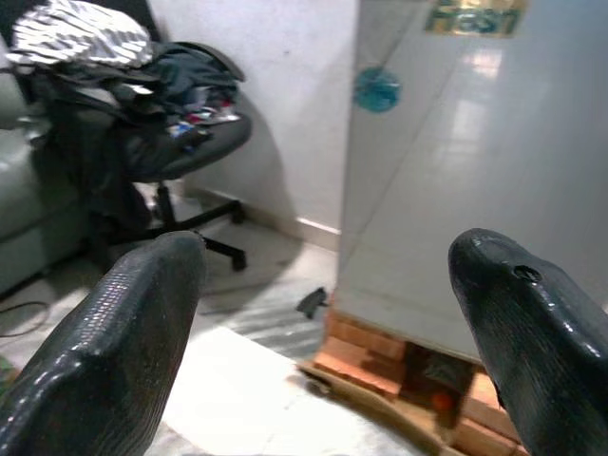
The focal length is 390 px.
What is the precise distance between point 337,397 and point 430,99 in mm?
699

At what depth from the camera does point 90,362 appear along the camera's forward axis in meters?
0.056

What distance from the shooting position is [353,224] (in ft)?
2.368

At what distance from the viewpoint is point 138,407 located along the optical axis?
6.5 cm

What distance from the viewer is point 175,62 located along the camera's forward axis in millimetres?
1056

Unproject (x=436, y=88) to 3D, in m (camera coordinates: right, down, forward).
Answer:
(0.176, -0.193, 0.536)

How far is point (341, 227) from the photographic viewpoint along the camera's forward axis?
739 mm

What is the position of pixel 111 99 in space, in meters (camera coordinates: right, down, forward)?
(-0.459, -0.297, 0.884)

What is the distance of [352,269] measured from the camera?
2.549 ft

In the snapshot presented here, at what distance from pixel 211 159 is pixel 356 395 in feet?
2.284

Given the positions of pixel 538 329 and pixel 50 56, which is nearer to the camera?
pixel 538 329

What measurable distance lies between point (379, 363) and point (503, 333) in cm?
90.6

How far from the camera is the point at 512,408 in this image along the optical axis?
2.92 inches

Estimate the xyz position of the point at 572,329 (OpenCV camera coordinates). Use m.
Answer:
(0.041, 0.016, 0.060)

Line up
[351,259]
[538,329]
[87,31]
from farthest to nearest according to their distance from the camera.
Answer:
1. [87,31]
2. [351,259]
3. [538,329]

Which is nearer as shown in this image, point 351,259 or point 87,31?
point 351,259

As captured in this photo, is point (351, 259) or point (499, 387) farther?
point (351, 259)

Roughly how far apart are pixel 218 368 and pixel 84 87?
0.732 metres

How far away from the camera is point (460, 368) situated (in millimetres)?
961

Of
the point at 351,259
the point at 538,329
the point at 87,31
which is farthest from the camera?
the point at 87,31

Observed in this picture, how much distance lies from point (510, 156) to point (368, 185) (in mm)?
220

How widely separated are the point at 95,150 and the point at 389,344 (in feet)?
2.657

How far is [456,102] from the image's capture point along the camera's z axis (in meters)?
0.534
